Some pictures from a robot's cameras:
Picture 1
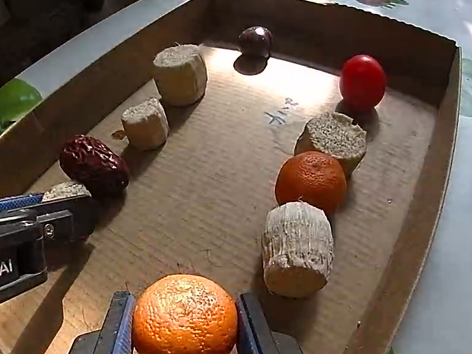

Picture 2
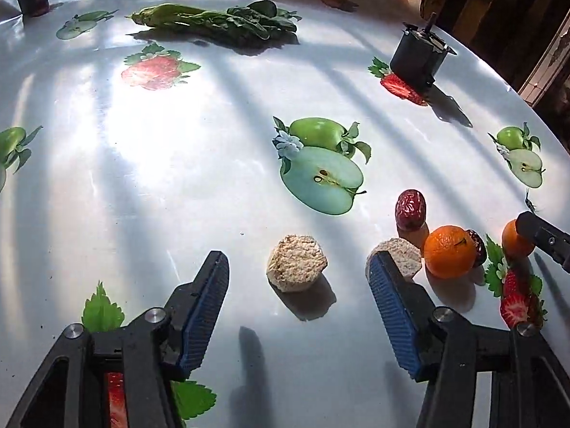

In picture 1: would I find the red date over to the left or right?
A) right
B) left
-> B
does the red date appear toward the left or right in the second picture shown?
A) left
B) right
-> B
